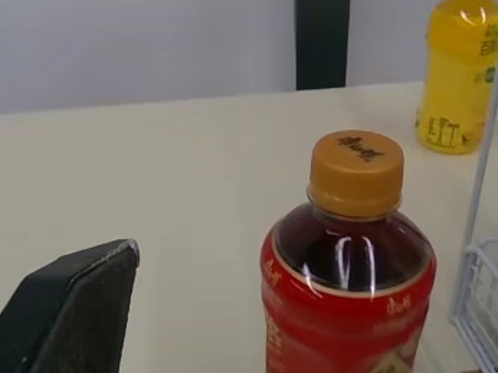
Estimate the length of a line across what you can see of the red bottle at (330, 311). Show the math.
Real size ~ 5.5 cm
Edge pixels: (264, 311), (426, 311)
Apparent size = 426 - 264 = 162 px
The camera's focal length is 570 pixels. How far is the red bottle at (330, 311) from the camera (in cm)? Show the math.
Depth = focal length * real size / apparent size = 570 * 5.5 / 162 = 19.4 cm
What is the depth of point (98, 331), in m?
0.081
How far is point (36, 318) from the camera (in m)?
0.069
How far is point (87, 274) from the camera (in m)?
0.080
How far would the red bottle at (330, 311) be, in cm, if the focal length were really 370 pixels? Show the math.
Depth = focal length * real size / apparent size = 370 * 5.5 / 162 = 12.6 cm
